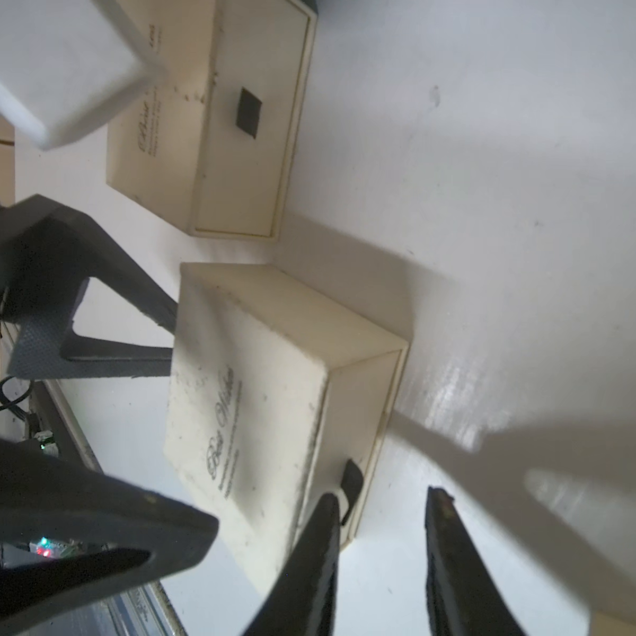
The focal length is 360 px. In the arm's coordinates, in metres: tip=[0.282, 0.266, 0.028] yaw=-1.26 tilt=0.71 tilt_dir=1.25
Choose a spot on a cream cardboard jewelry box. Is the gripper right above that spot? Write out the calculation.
Cream cardboard jewelry box: at (285, 372)
Where the gripper would land: (406, 486)
Error right in the picture ≈ -0.023 m
Error up in the picture ≈ 0.035 m
Picture right, in the arm's axes = (cos(yaw), sin(yaw)) = (cos(-1.26), sin(-1.26)) = (0.306, -0.952)
Picture up, in the arm's axes = (-sin(yaw), cos(yaw)) = (0.952, 0.306)
Move = error right × picture right + error up × picture up = -0.023 × (0.306, -0.952) + 0.035 × (0.952, 0.306) = (0.026, 0.033) m
New position = tip + move = (0.282, 0.266) + (0.026, 0.033) = (0.308, 0.299) m
Length of the move = √(0.026² + 0.033²) = 0.042 m
Lined up (within 0.02 m)? 0.042 ≥ 0.02, so no
